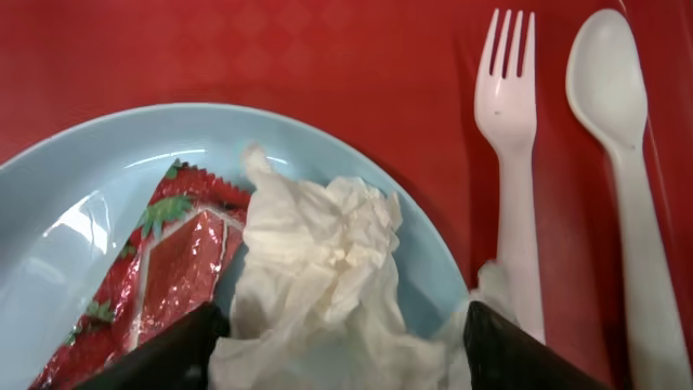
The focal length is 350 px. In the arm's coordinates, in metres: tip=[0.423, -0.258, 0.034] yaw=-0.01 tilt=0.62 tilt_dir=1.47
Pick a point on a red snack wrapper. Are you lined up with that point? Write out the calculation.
Red snack wrapper: at (162, 260)
Going straight down, the gripper lands at: (343, 318)
Gap right in the image ≈ -0.057 m
Gap up in the image ≈ 0.014 m
Image right, in the arm's axes = (cos(yaw), sin(yaw)) = (cos(-0.01), sin(-0.01)) = (1.000, -0.010)
Image up, in the arm's axes = (-sin(yaw), cos(yaw)) = (0.010, 1.000)
Move = gap right * image right + gap up * image up = -0.057 * (1.000, -0.010) + 0.014 * (0.010, 1.000) = (-0.057, 0.015) m
Target = tip + move = (0.423, -0.258) + (-0.057, 0.015) = (0.366, -0.243) m
Length of the move = sqrt((-0.057)^2 + 0.015^2) = 0.059 m
Lined up (within 0.02 m)? 0.059 >= 0.02, so no
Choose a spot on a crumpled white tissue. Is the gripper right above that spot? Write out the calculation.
Crumpled white tissue: at (314, 272)
Going straight down, the gripper lands at: (343, 318)
Gap right in the image ≈ -0.008 m
Gap up in the image ≈ 0.012 m
Image right, in the arm's axes = (cos(yaw), sin(yaw)) = (cos(-0.01), sin(-0.01)) = (1.000, -0.010)
Image up, in the arm's axes = (-sin(yaw), cos(yaw)) = (0.010, 1.000)
Move = gap right * image right + gap up * image up = -0.008 * (1.000, -0.010) + 0.012 * (0.010, 1.000) = (-0.008, 0.012) m
Target = tip + move = (0.423, -0.258) + (-0.008, 0.012) = (0.415, -0.246) m
Length of the move = sqrt((-0.008)^2 + 0.012^2) = 0.014 m
Lined up (within 0.02 m)? 0.014 < 0.02, so yes
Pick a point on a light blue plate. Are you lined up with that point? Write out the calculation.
Light blue plate: at (65, 217)
Going straight down, the gripper lands at: (343, 318)
Gap right in the image ≈ -0.098 m
Gap up in the image ≈ 0.029 m
Image right, in the arm's axes = (cos(yaw), sin(yaw)) = (cos(-0.01), sin(-0.01)) = (1.000, -0.010)
Image up, in the arm's axes = (-sin(yaw), cos(yaw)) = (0.010, 1.000)
Move = gap right * image right + gap up * image up = -0.098 * (1.000, -0.010) + 0.029 * (0.010, 1.000) = (-0.098, 0.030) m
Target = tip + move = (0.423, -0.258) + (-0.098, 0.030) = (0.325, -0.228) m
Length of the move = sqrt((-0.098)^2 + 0.030^2) = 0.102 m
Lined up (within 0.02 m)? 0.102 >= 0.02, so no
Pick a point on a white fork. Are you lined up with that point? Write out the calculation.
White fork: at (507, 142)
Going straight down, the gripper lands at: (343, 318)
Gap right in the image ≈ 0.067 m
Gap up in the image ≈ 0.063 m
Image right, in the arm's axes = (cos(yaw), sin(yaw)) = (cos(-0.01), sin(-0.01)) = (1.000, -0.010)
Image up, in the arm's axes = (-sin(yaw), cos(yaw)) = (0.010, 1.000)
Move = gap right * image right + gap up * image up = 0.067 * (1.000, -0.010) + 0.063 * (0.010, 1.000) = (0.068, 0.062) m
Target = tip + move = (0.423, -0.258) + (0.068, 0.062) = (0.491, -0.196) m
Length of the move = sqrt(0.068^2 + 0.062^2) = 0.092 m
Lined up (within 0.02 m)? 0.092 >= 0.02, so no
